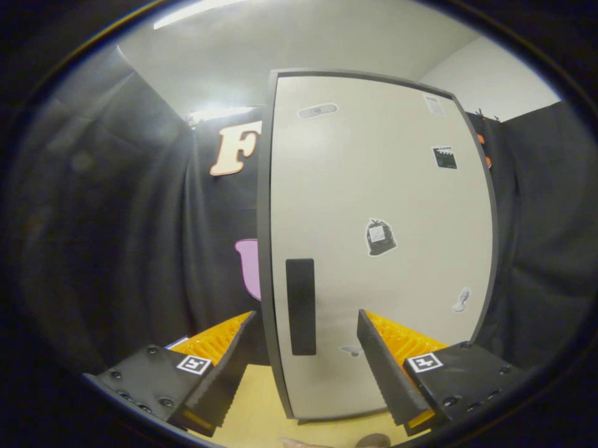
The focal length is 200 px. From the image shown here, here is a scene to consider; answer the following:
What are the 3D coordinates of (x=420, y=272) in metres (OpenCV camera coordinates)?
(0.156, 0.071, 0.222)

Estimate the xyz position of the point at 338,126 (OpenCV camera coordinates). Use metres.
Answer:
(0.052, -0.154, 0.247)

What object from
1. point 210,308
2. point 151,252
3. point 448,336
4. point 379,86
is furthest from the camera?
point 210,308

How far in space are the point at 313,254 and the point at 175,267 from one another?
78.9 centimetres

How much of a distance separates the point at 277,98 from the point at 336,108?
0.092 metres

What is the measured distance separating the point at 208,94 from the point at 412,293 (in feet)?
5.022

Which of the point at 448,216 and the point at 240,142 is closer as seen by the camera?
the point at 448,216

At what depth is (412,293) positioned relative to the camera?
22.0 cm

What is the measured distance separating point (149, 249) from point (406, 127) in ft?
2.918

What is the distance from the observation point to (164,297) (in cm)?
65.8

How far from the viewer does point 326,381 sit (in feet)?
0.708

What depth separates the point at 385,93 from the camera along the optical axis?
24.9 centimetres

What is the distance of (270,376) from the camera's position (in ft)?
1.751

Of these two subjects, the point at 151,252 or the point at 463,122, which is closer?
the point at 463,122

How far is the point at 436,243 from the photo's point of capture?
8.80 inches

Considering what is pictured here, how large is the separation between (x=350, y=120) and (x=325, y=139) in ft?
0.180

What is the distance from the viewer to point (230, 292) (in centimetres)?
76.8

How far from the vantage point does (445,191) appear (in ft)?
0.747

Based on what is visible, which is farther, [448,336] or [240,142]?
[240,142]

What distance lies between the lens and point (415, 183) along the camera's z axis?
23.2cm

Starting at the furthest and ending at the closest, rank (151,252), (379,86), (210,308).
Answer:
(210,308), (151,252), (379,86)

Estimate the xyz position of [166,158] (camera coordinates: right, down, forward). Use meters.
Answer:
(-0.611, -0.349, 0.747)

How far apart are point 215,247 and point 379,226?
28.98 inches
